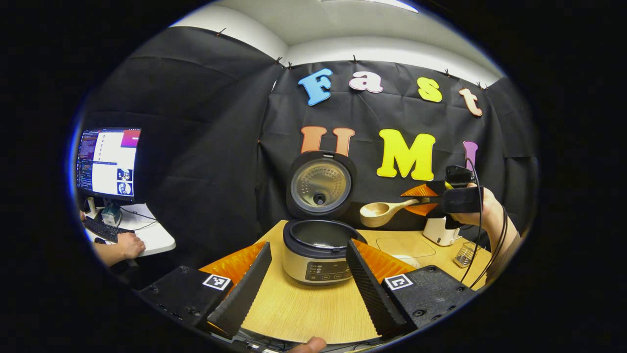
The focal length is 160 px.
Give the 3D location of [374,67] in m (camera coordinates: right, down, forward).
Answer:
(0.412, -0.838, 0.730)

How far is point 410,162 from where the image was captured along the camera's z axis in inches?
27.03

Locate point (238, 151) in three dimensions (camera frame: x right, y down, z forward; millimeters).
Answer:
(-436, -176, 821)

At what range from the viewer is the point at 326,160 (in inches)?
17.20

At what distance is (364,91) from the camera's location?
30.28 inches

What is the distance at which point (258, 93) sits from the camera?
0.852m

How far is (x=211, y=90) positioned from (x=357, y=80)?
0.876 metres

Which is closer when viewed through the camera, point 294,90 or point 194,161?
point 194,161

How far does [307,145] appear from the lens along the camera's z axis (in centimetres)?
86.0

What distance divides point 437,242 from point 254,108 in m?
1.329

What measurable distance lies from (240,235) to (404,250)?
907 millimetres

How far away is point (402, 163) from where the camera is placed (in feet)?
2.308

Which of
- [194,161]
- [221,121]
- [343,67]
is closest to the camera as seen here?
[194,161]

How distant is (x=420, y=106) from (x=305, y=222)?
0.910m

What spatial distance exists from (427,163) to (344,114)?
0.558 metres

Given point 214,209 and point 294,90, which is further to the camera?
point 294,90

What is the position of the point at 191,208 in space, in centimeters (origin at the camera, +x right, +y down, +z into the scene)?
(-66.8, 18.8, 64.7)

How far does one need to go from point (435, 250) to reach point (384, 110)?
0.841 m

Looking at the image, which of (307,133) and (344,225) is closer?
(344,225)

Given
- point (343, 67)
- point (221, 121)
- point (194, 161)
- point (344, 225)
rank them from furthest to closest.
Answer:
1. point (343, 67)
2. point (221, 121)
3. point (194, 161)
4. point (344, 225)

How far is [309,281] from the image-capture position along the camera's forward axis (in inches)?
11.09

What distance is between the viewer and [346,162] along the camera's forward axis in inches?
17.34

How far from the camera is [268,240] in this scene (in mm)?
552
